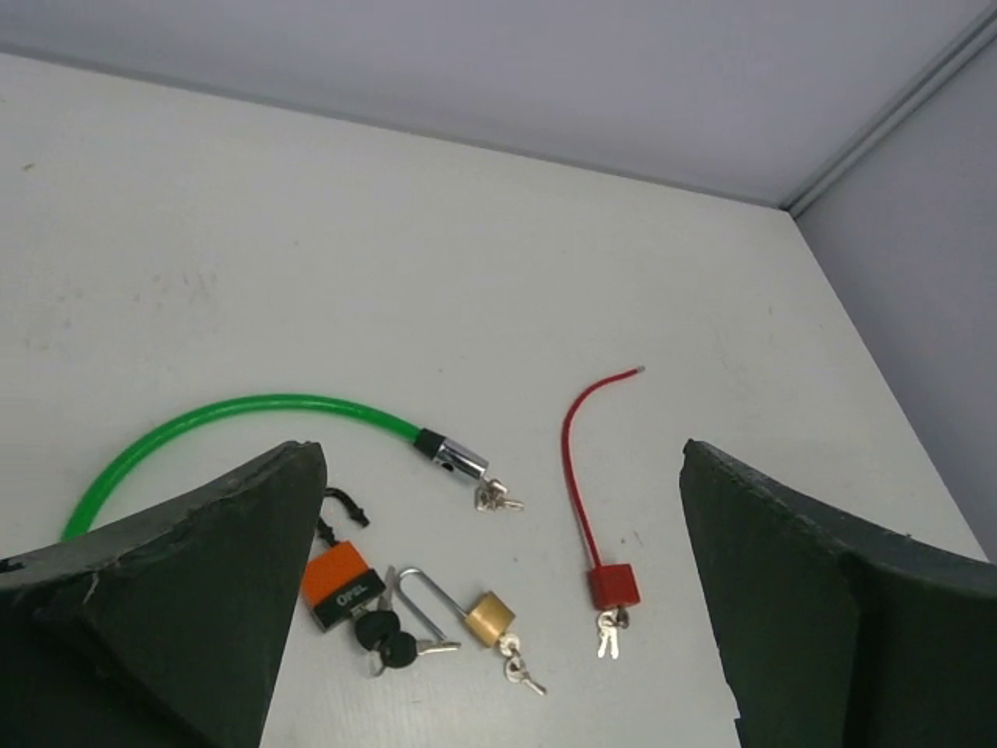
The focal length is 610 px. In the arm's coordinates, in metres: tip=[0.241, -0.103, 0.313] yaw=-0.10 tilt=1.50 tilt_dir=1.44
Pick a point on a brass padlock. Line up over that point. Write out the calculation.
Brass padlock: pixel (489, 619)
Where the gripper would land: (305, 662)
Error right in the image ≈ 0.116 m
Error up in the image ≈ 0.035 m
Image right, in the arm's axes = (cos(yaw), sin(yaw)) = (cos(-0.10), sin(-0.10)) = (0.995, -0.100)
Image up, in the arm's axes = (-sin(yaw), cos(yaw)) = (0.100, 0.995)
Move = error right · image right + error up · image up = 0.116 · (0.995, -0.100) + 0.035 · (0.100, 0.995) = (0.119, 0.023) m
Target = tip + move = (0.241, -0.103) + (0.119, 0.023) = (0.360, -0.080) m
Distance to move = √(0.119² + 0.023²) = 0.121 m
Lined up before the move (within 0.02 m)? 0.121 ≥ 0.02, so no
